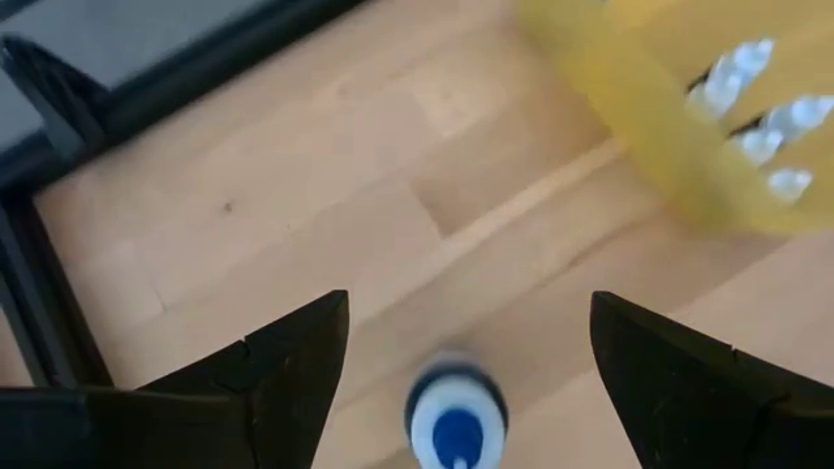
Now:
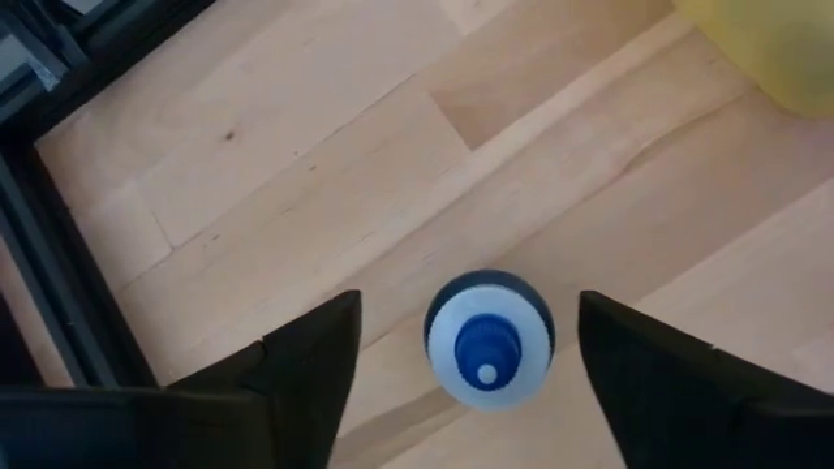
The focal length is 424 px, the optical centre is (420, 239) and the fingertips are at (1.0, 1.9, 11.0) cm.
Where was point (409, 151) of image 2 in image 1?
[390, 235]
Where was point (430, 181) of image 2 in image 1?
[407, 263]
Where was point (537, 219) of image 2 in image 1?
[496, 303]
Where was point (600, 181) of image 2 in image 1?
[549, 273]
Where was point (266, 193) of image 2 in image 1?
[258, 262]
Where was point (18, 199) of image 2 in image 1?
[13, 246]
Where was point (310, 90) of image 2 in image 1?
[304, 172]
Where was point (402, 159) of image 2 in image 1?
[383, 241]
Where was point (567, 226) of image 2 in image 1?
[521, 311]
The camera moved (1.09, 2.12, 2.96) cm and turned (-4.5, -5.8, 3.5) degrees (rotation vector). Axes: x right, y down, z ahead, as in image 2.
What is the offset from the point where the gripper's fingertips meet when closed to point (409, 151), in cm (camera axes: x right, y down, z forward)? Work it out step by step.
In image 1: (390, 235)
Lens distortion: small
With the camera's turn undone = (390, 235) rotated by (4.5, 5.8, -3.5) degrees = (432, 202)
Disparity in y = 202 − 151 = 51 px
Pixels from centre = 202 − 239 = -37 px
Depth = (focal length × move down − pixels from centre × move ahead) ÷ disparity = (424 × 2.12 − (-37) × 2.96) ÷ 51 = (898.88 − (-109.52)) ÷ 51 = 1008.4 ÷ 51 = 19.8 cm
Right of the camera = (x − centre x) × depth ÷ focal length = (409 − 420) × 19.8 ÷ 424 = -0.5 cm
Down from the camera = (y − centre y) × depth ÷ focal length = (151 − 239) × 19.8 ÷ 424 = -4.1 cm
From the fingertips = (right, down, depth) − fingertips = (-0.5, -4.1, 19.8) − (1.0, 1.9, 11.0) = (-1.5, -6.0, 8.8) cm
Between the fingers? no
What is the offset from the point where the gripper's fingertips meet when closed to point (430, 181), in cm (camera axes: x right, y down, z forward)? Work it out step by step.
In image 1: (407, 263)
Lens distortion: small
With the camera's turn undone = (407, 263) rotated by (4.5, 5.8, -3.5) degrees = (450, 229)
Disparity in y = 229 − 181 = 48 px
Pixels from centre = 229 − 239 = -10 px
Depth = (focal length × move down − pixels from centre × move ahead) ÷ disparity = (424 × 2.12 − (-10) × 2.96) ÷ 48 = (898.88 − (-29.6)) ÷ 48 = 928.48 ÷ 48 = 19.3 cm
Right of the camera = (x − centre x) × depth ÷ focal length = (430 − 420) × 19.3 ÷ 424 = 0.5 cm
Down from the camera = (y − centre y) × depth ÷ focal length = (181 − 239) × 19.3 ÷ 424 = -2.6 cm
From the fingertips = (right, down, depth) − fingertips = (0.5, -2.6, 19.3) − (1.0, 1.9, 11.0) = (-0.5, -4.5, 8.3) cm
Between the fingers? no
